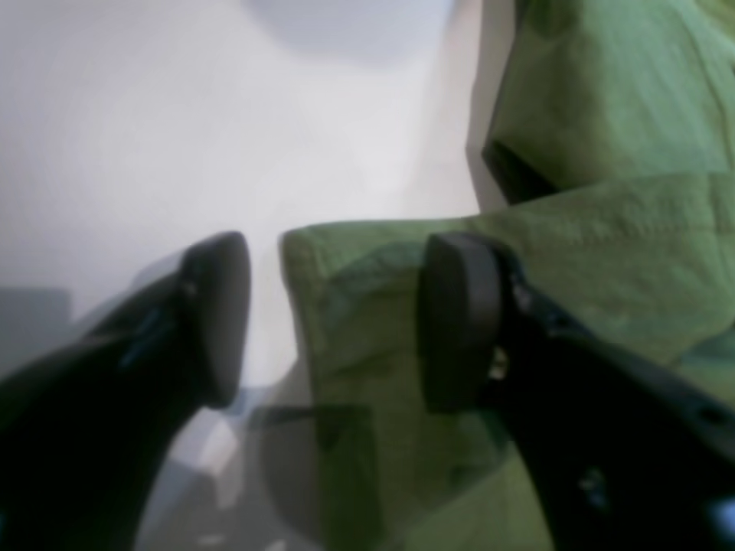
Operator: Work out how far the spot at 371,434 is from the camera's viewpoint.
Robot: ~11.4 centimeters
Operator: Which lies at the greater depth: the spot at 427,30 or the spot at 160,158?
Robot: the spot at 427,30
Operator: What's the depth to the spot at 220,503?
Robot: ~11.1 centimeters
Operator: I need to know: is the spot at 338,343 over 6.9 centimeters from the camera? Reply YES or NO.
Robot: YES
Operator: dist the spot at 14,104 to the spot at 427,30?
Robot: ~11.9 centimeters
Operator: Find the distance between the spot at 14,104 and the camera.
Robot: ~9.9 centimeters
